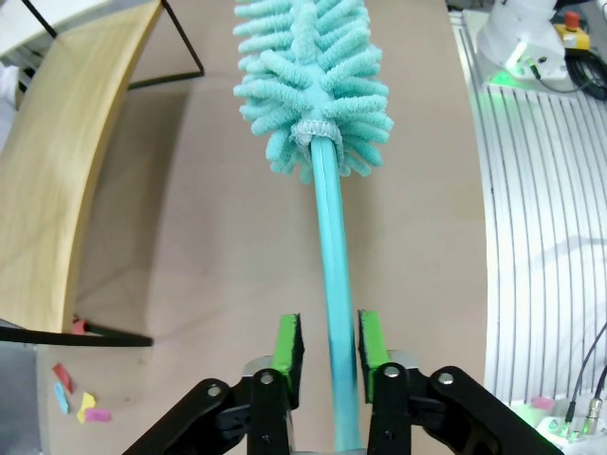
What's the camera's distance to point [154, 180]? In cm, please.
About 44.7cm
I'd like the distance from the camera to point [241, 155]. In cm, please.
About 43.7cm
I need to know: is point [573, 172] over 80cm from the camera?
No
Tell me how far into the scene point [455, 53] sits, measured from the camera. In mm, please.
About 446mm
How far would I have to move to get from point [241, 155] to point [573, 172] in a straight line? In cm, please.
About 59.2cm
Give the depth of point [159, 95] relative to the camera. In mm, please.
About 492mm
